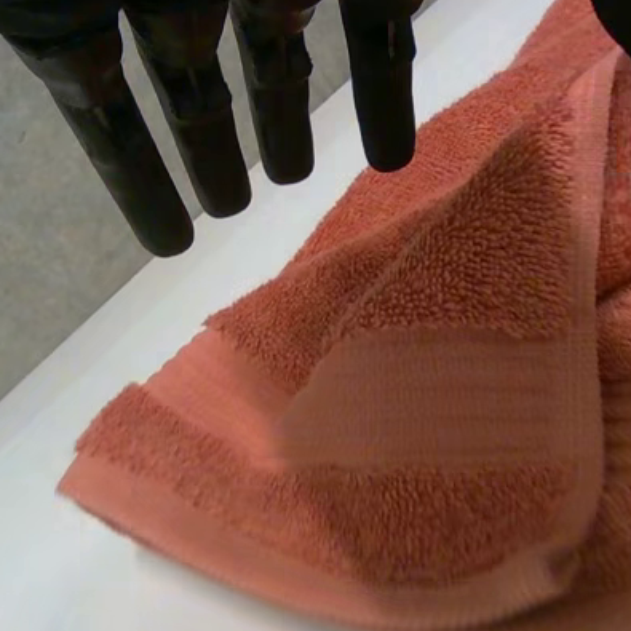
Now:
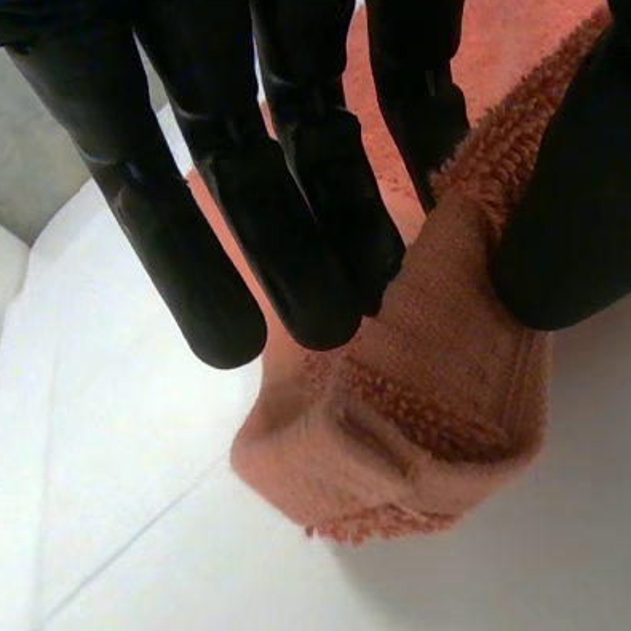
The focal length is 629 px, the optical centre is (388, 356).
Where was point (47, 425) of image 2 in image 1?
out of view
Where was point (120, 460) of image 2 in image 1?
out of view
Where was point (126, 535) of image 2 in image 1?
out of view
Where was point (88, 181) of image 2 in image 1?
out of view
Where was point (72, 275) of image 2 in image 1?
out of view
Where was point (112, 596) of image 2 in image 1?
out of view
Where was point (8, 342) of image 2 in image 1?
out of view
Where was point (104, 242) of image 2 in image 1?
out of view
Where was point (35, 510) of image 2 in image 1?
out of view
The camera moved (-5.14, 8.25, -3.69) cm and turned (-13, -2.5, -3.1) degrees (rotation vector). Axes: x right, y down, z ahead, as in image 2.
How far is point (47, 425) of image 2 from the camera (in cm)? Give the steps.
Match in image 1: out of view, so can't triangulate
Depth: about 32.9 cm
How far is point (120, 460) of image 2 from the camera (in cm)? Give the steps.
Match in image 1: out of view, so can't triangulate
Depth: about 26.1 cm
